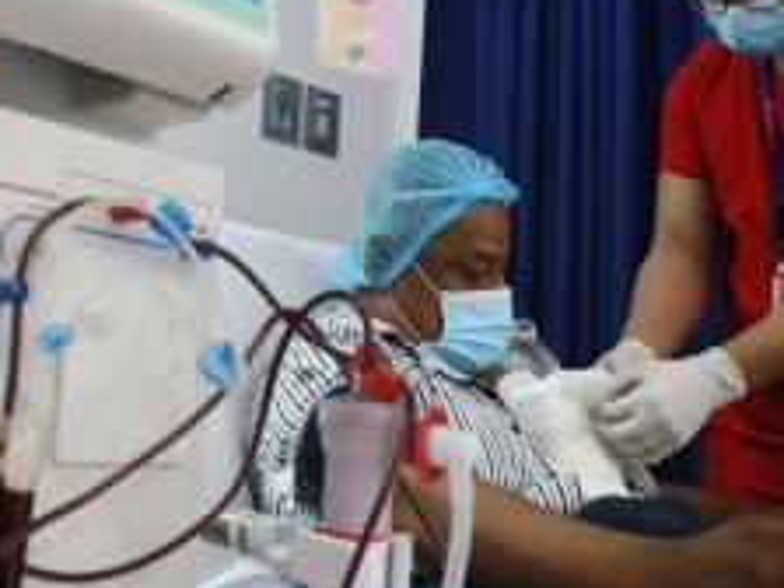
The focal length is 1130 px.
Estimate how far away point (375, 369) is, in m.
0.706
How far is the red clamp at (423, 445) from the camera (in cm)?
67.3
